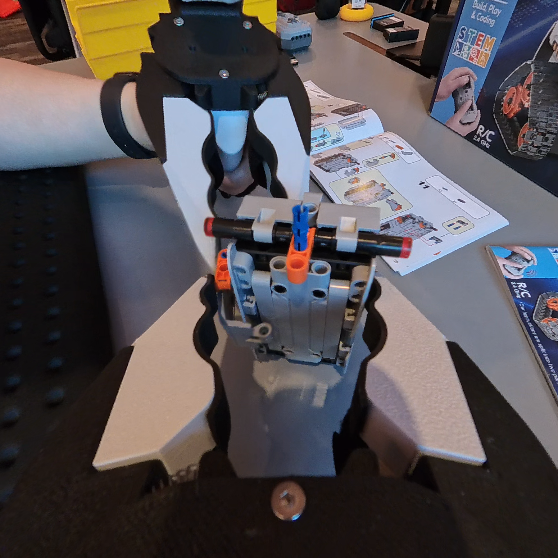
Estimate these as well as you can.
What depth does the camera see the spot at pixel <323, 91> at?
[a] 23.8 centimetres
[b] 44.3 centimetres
b
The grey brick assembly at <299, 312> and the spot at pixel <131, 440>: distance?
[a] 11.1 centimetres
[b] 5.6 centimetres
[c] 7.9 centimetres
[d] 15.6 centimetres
c
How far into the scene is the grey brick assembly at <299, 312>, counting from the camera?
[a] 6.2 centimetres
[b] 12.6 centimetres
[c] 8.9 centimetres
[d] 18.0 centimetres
b
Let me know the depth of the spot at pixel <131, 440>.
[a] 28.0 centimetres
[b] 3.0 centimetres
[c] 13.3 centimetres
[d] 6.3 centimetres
d
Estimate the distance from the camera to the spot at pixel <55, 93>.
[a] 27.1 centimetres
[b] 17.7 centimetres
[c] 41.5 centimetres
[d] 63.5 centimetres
a
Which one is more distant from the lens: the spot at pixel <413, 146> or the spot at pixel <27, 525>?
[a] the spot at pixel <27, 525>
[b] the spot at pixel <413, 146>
b
